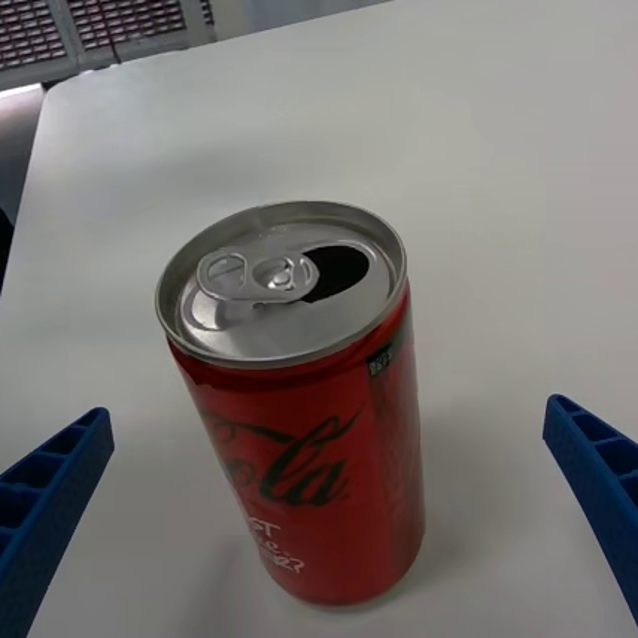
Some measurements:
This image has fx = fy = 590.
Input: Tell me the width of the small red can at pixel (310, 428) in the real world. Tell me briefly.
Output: Close to 4.7 cm.
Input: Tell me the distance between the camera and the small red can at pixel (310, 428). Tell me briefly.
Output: About 11.1 cm.
